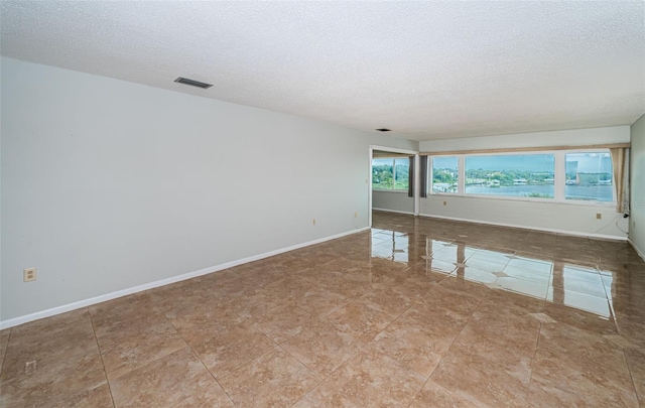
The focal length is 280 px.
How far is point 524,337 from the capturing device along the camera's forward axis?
2254 mm

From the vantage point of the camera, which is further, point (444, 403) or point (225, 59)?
point (225, 59)

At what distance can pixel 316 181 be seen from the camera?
206 inches

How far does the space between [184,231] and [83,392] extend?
201 cm

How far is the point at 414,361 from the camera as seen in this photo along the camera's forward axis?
1.98m

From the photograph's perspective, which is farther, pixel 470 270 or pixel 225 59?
pixel 470 270

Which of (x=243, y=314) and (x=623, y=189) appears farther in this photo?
(x=623, y=189)

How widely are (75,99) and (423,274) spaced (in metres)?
4.37

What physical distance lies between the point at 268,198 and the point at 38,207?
8.46 feet

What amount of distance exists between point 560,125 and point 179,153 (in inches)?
268

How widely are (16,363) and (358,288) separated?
2909mm

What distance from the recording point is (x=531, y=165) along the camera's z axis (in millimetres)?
6551

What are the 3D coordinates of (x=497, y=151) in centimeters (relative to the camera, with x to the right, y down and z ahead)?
(433, -130, 681)

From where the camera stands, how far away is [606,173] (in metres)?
5.64

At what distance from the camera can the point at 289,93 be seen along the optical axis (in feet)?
11.1

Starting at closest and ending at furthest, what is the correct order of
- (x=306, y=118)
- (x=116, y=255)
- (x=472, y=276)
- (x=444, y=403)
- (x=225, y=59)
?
(x=444, y=403) → (x=225, y=59) → (x=116, y=255) → (x=472, y=276) → (x=306, y=118)

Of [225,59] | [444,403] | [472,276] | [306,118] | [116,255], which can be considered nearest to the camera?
[444,403]

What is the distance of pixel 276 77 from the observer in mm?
2828

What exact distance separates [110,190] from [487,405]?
372 centimetres

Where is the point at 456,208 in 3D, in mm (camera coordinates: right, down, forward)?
(3729, 113, 7680)

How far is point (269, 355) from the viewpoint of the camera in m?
2.06

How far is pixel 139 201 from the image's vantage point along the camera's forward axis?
313 cm

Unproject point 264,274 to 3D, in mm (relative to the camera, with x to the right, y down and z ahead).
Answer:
(-781, 950, 3705)
